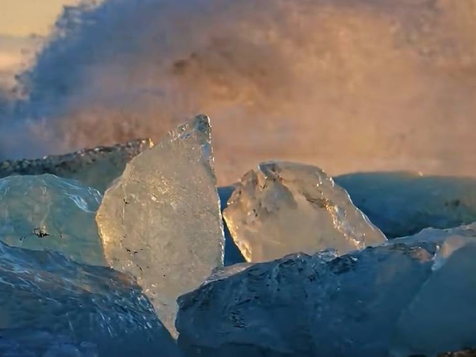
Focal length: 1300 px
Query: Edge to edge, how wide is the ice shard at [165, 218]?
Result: about 0.27 m
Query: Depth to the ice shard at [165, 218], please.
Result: about 2.84 m
